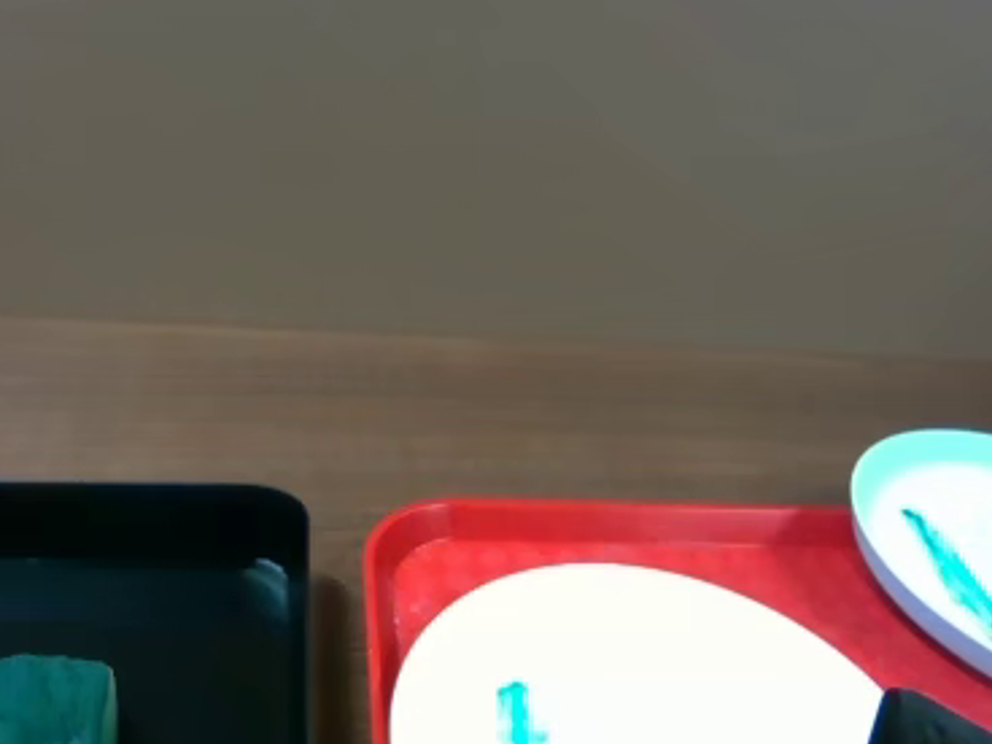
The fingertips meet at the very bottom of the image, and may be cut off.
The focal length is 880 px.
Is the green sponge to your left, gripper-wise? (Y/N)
Y
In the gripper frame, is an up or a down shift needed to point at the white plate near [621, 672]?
down
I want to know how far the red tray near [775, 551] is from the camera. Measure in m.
0.43 meters
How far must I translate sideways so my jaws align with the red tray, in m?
right: 0.17 meters
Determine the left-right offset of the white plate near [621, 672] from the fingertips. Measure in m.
right: 0.07 meters
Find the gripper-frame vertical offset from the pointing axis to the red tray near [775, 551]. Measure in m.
down: 0.17 meters
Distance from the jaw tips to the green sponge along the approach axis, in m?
0.14 meters
